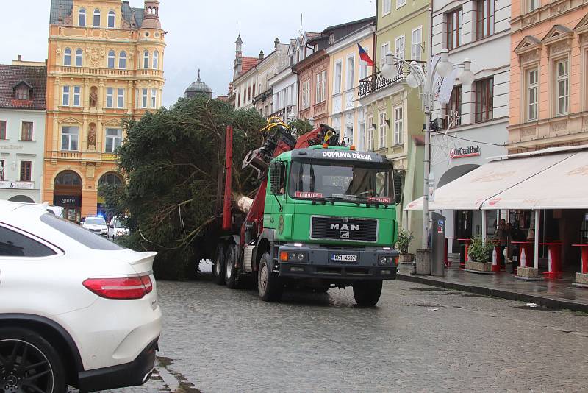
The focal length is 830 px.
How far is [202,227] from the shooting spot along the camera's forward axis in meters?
20.2

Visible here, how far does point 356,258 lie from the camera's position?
14.9m

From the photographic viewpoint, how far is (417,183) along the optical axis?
37.0 metres

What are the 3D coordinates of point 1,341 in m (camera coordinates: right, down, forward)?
(-2.01, 0.99, 5.73)

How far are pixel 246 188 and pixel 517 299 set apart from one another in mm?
6770

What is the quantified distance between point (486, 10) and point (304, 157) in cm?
1904

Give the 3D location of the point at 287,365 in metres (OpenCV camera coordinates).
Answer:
(-0.07, 1.77, 8.76)

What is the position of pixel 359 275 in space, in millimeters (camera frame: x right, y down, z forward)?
(1165, 1415, 14914)

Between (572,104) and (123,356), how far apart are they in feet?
71.9

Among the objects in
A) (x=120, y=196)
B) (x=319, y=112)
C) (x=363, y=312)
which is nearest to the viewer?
(x=363, y=312)

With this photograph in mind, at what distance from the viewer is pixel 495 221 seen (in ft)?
103

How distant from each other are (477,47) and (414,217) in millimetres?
8051

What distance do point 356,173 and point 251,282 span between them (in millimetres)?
5140

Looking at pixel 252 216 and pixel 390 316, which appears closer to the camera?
pixel 390 316

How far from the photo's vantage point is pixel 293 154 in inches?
599

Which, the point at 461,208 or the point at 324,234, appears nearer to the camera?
the point at 324,234

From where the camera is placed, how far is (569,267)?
2723cm

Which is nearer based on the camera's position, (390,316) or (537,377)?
(537,377)

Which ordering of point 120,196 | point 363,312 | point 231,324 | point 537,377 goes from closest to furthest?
point 537,377, point 231,324, point 363,312, point 120,196

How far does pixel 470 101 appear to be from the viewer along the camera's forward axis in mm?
32188

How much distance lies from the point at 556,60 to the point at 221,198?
41.7 feet

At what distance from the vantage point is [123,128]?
883 inches

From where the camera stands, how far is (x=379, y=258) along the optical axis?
15039mm
